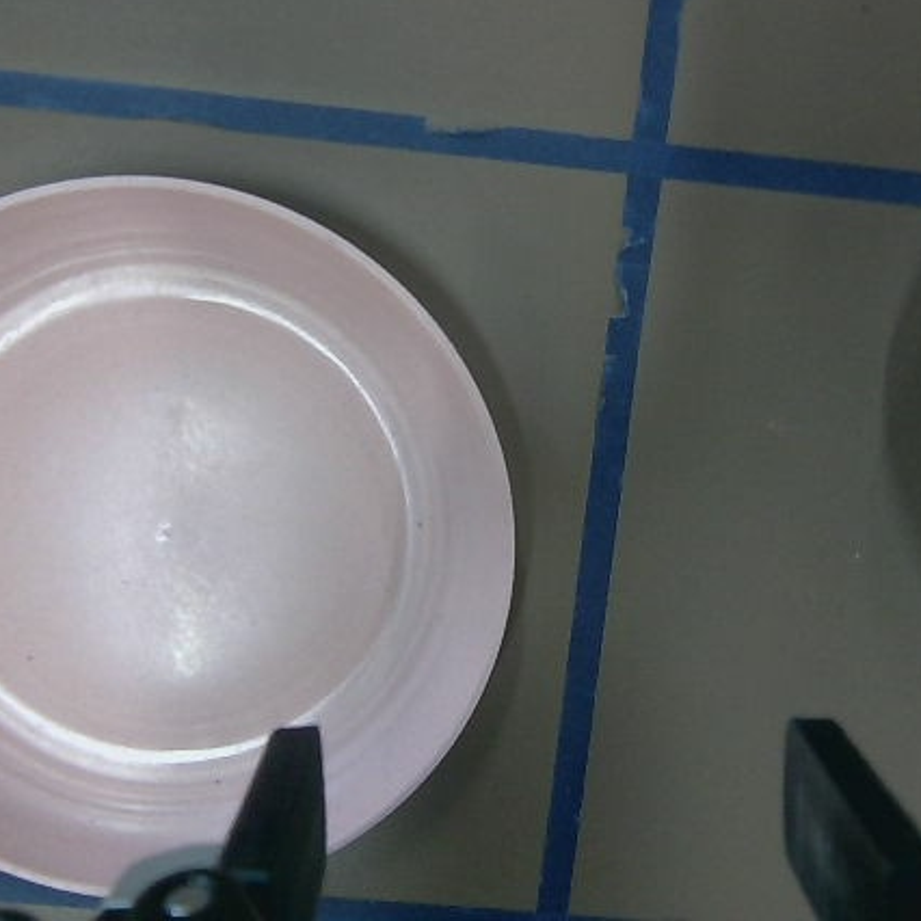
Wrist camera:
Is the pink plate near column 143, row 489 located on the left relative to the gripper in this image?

Yes

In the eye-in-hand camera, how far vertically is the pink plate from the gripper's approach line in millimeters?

18 up

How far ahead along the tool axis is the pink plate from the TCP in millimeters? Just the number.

136

